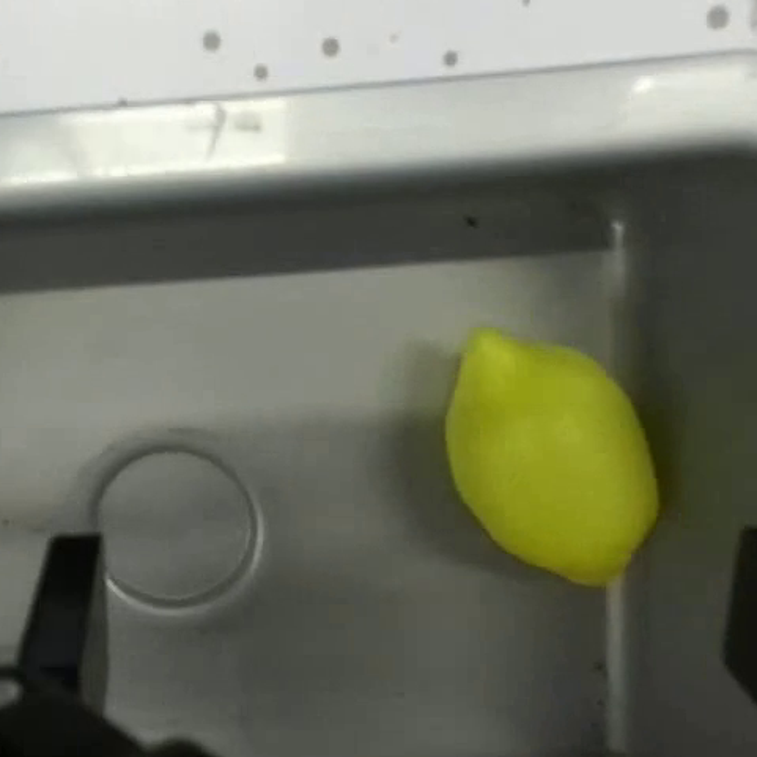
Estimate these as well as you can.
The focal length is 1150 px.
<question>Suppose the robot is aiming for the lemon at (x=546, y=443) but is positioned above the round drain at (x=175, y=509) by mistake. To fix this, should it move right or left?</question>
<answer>right</answer>
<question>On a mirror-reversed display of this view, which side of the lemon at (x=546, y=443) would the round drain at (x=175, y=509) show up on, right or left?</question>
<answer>right</answer>
